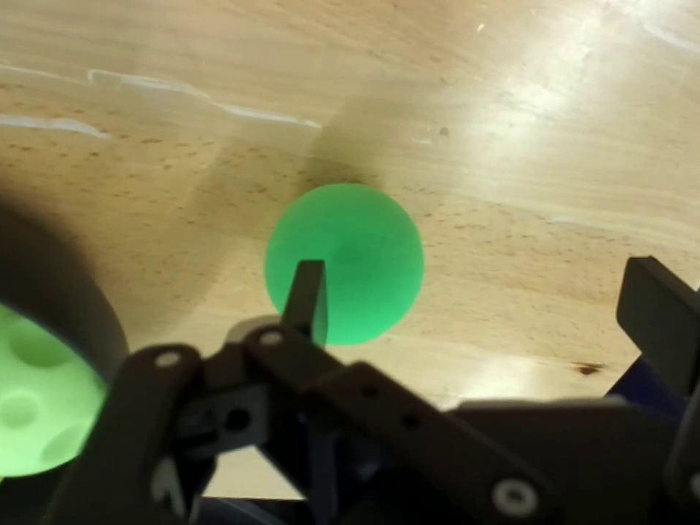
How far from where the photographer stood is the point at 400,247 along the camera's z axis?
19.4 centimetres

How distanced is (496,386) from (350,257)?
16.3cm

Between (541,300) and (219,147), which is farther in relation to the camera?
(541,300)

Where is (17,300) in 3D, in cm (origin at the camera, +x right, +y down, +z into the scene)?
(-10.2, 1.2, 17.3)

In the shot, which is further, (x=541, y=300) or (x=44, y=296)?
(x=541, y=300)

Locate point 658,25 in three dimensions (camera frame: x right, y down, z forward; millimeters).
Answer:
(115, -88, 190)

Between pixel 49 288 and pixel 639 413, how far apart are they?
17.9 centimetres

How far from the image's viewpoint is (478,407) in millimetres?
92

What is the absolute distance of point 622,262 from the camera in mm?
254

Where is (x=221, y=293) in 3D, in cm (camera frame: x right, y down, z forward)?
(-5.9, 1.4, 25.4)

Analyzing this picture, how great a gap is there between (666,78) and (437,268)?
123 mm

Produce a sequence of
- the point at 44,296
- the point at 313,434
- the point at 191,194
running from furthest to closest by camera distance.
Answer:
1. the point at 191,194
2. the point at 44,296
3. the point at 313,434

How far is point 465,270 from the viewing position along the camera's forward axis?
0.255 metres

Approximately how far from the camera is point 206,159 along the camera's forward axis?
0.214 m

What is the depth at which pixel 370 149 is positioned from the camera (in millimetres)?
215

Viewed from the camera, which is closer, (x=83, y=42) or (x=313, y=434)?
(x=313, y=434)

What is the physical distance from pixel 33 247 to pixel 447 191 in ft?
0.517

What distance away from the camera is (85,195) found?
222 millimetres

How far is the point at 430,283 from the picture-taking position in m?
0.258

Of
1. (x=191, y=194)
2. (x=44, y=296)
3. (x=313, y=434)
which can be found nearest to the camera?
(x=313, y=434)

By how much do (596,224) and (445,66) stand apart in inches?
4.16

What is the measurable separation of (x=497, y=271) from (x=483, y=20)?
0.116 metres

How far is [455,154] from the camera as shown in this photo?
0.713ft
